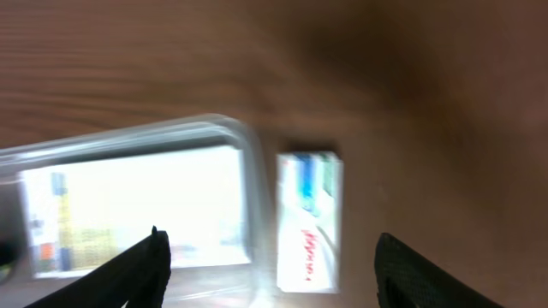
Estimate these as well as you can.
Q1. What is the separation between the fingertips and the container at (168, 174)? Use a full sentence.
A1. From the end effector fingertips to the container at (168, 174) it is 19.2 centimeters.

